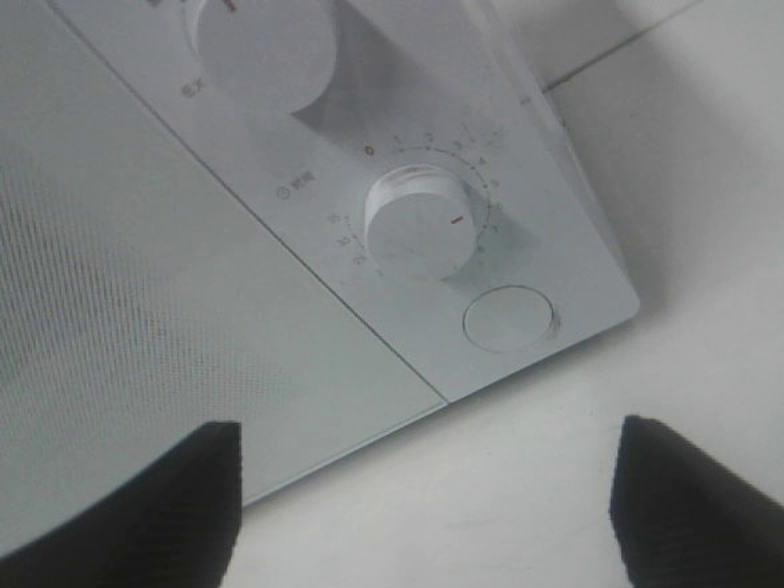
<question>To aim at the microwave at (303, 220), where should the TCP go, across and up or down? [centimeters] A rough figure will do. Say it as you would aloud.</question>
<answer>Left four centimetres, up one centimetre</answer>
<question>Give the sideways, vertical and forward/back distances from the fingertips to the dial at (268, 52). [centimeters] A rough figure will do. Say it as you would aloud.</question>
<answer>Left four centimetres, up seven centimetres, forward nine centimetres</answer>
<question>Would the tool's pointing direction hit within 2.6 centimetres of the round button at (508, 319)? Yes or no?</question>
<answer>No</answer>
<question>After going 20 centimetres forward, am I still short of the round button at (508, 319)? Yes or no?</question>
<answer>No</answer>
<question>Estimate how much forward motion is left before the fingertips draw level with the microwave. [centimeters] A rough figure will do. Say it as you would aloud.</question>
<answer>Twelve centimetres</answer>
